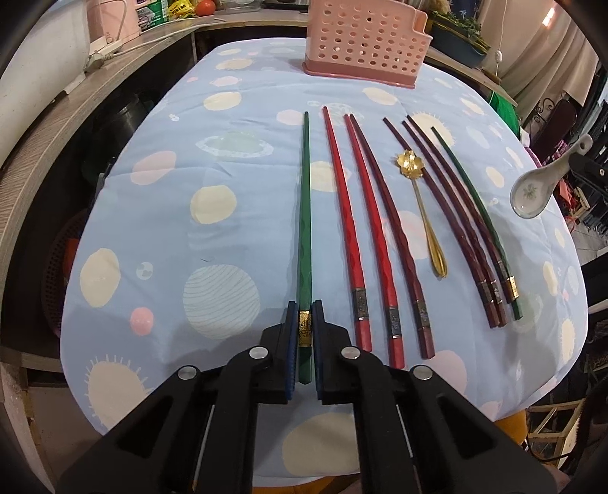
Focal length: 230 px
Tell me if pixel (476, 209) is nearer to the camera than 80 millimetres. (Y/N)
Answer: N
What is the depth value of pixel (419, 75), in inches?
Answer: Somewhere near 13.2 inches.
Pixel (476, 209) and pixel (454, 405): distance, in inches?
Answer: ~8.2 inches
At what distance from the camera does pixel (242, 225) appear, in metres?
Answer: It's about 0.152 metres away.
